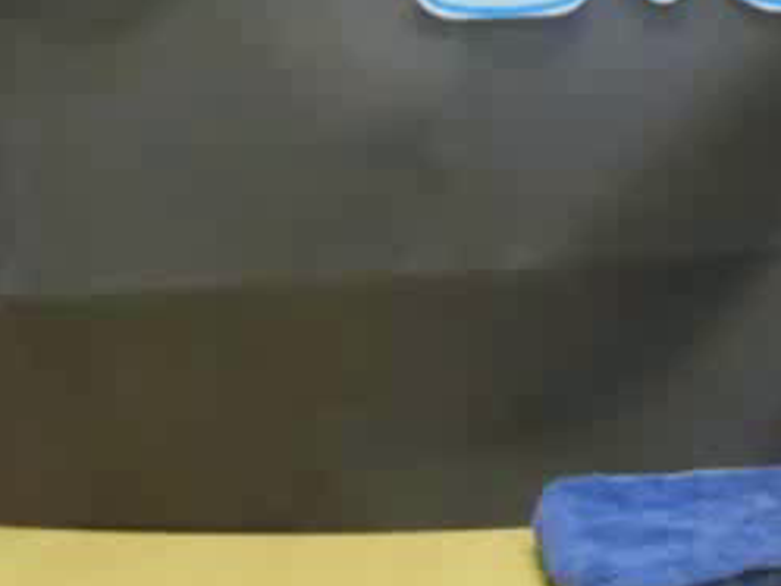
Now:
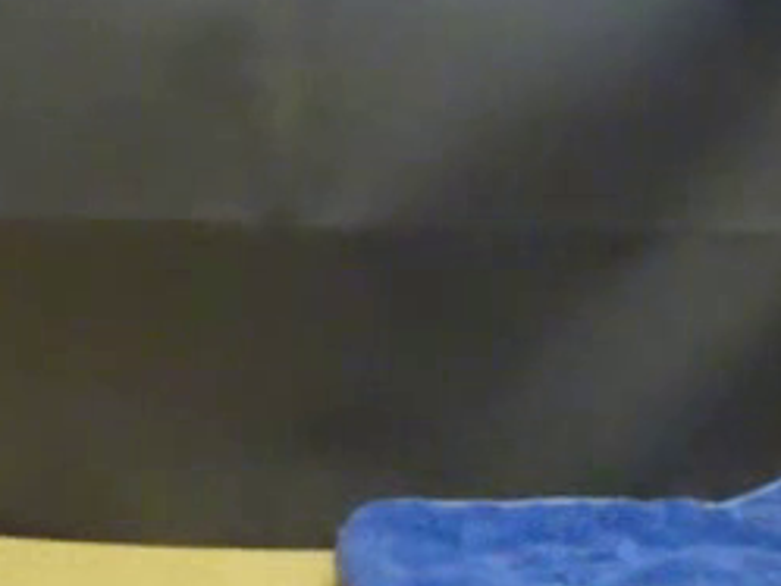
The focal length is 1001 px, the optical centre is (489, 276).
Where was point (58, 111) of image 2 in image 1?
[292, 198]
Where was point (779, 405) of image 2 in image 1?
out of view
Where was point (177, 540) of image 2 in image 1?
[414, 523]
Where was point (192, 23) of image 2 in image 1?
[386, 122]
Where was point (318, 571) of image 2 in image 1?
[521, 539]
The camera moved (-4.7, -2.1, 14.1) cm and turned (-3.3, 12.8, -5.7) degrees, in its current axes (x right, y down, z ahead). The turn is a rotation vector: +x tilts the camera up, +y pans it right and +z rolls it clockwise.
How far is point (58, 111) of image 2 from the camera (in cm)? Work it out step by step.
Match in image 1: (292, 198)
Lens distortion: too large to triangulate
Depth by eye ≈ 47.3 cm
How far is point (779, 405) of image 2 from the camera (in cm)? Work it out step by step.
Match in image 1: out of view, so can't triangulate
Depth by eye ≈ 59.1 cm
